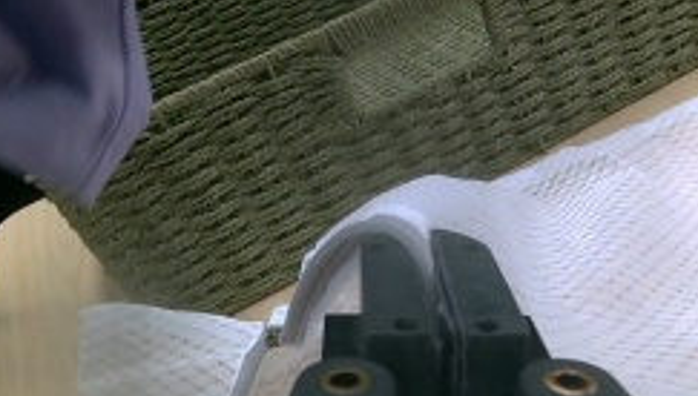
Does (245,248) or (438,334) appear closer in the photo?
(438,334)

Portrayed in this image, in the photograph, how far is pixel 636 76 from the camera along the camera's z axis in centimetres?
37.0

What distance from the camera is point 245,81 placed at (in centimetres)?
29.7

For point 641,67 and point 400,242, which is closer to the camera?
point 400,242

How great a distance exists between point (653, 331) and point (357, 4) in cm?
40.1

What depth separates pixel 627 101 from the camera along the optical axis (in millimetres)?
376

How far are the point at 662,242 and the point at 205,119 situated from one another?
219 millimetres

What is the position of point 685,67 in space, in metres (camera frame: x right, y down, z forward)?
(0.205, -0.079, 0.380)

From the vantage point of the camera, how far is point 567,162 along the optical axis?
1.148 feet

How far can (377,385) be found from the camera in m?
0.069

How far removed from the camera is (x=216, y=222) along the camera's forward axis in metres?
0.320

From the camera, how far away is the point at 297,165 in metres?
0.323

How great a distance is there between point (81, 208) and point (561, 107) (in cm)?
26.2

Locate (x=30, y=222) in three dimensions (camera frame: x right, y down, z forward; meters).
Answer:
(-0.263, 0.021, 0.519)

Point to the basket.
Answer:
(446, 58)

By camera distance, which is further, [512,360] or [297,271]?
[297,271]

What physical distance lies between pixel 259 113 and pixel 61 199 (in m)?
0.099

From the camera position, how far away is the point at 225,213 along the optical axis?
1.046 ft
